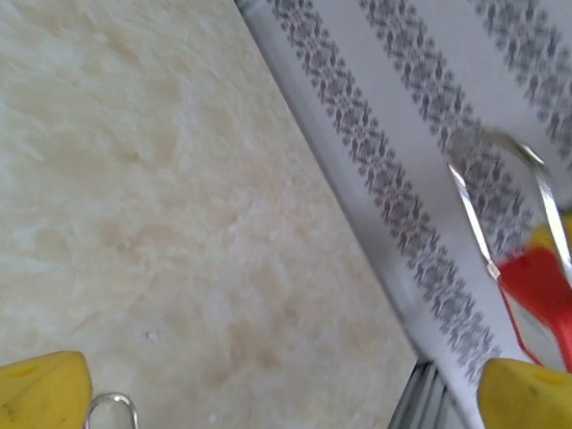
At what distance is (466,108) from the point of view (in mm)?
623

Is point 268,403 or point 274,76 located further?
point 274,76

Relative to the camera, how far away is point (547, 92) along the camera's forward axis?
0.574 meters

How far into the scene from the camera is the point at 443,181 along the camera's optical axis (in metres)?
0.650

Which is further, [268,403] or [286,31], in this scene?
[286,31]

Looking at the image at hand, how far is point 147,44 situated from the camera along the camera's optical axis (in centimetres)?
44.0

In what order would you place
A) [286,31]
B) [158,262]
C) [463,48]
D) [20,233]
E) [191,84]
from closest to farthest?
[20,233] → [158,262] → [191,84] → [463,48] → [286,31]

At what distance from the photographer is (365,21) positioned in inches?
26.71

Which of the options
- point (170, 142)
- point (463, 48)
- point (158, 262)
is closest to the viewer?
point (158, 262)

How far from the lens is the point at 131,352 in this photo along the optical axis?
0.260m

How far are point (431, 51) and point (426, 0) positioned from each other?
3.00 inches

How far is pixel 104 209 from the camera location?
0.971 ft

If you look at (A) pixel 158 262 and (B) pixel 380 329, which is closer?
(A) pixel 158 262

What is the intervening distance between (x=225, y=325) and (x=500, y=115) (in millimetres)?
510

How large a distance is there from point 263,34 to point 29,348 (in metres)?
0.690

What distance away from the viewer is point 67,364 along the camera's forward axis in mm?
84

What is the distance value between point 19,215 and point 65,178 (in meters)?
0.046

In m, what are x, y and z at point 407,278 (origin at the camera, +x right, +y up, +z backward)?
(0.205, -0.109, -0.692)

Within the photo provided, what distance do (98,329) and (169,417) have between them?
0.073 metres

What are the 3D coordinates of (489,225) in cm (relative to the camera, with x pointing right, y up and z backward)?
(31.1, -1.8, -62.6)

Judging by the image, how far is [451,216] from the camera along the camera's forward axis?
25.57 inches

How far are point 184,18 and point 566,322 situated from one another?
55.3 cm

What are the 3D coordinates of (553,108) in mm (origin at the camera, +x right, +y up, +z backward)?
(373, 147, -572)
